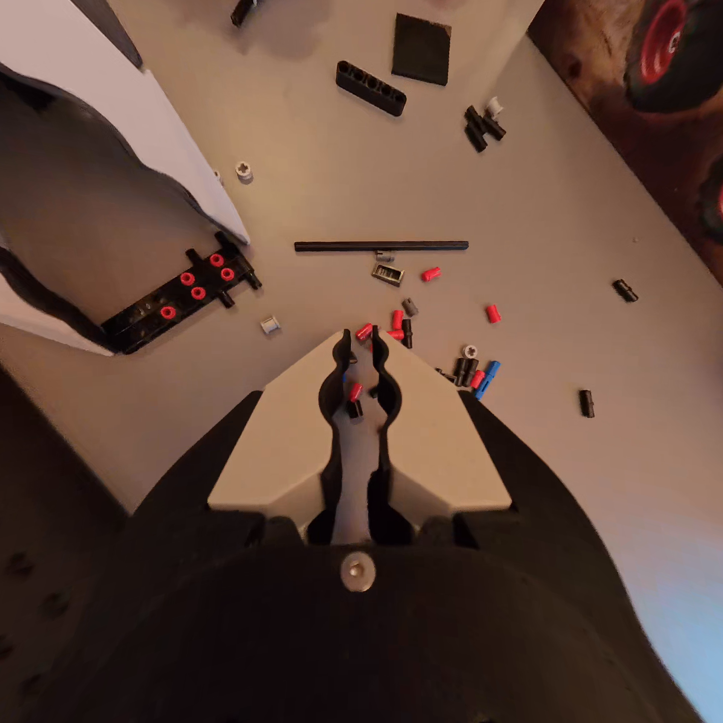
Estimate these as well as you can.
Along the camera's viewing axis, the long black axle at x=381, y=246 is 6 inches out.
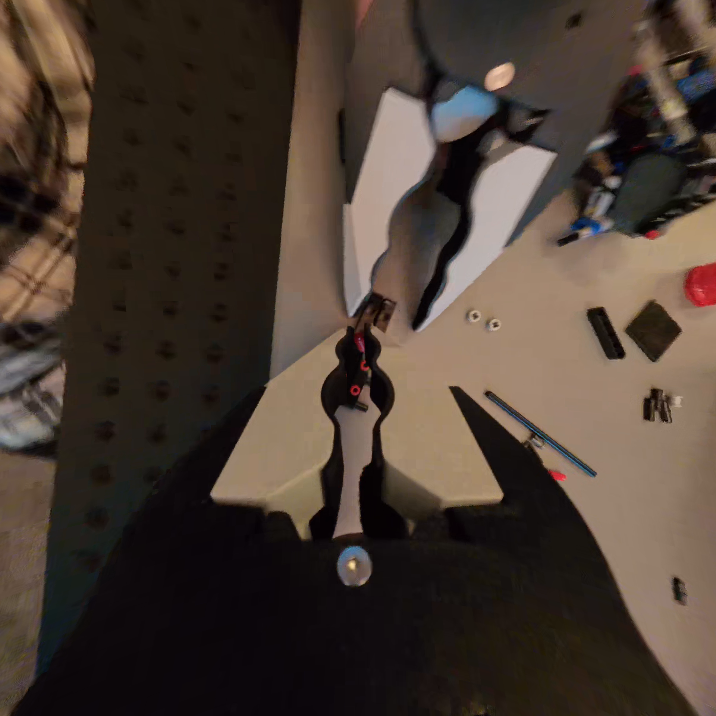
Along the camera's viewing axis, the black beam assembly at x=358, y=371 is 7 inches out.
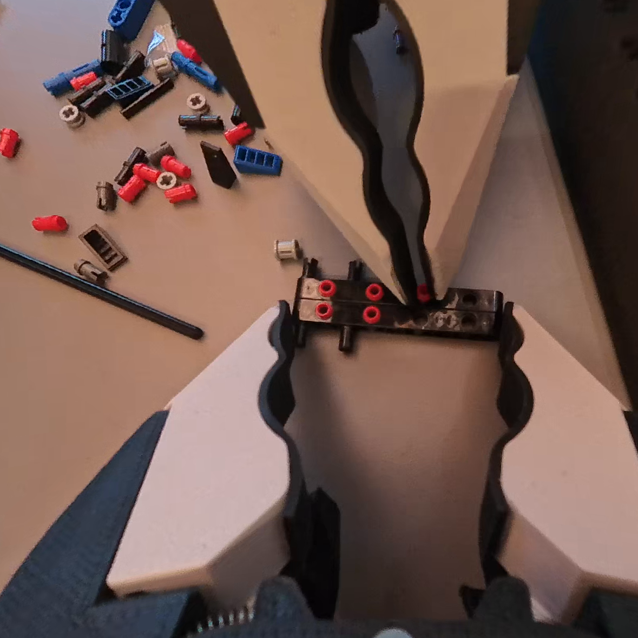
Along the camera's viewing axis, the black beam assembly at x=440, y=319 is 6 inches out.
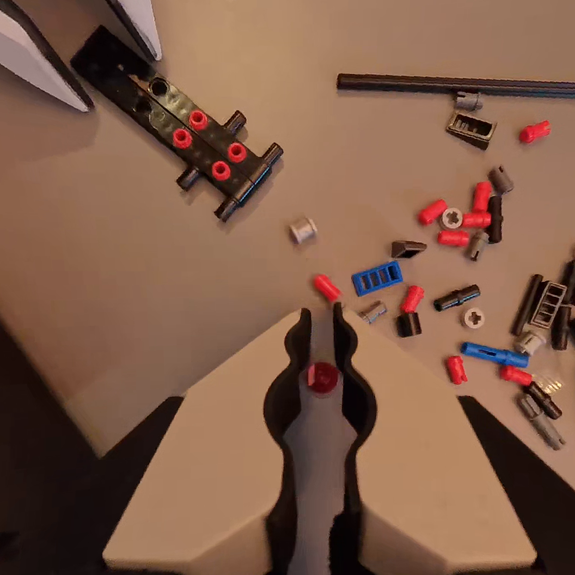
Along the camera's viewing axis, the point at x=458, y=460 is 3 inches out.
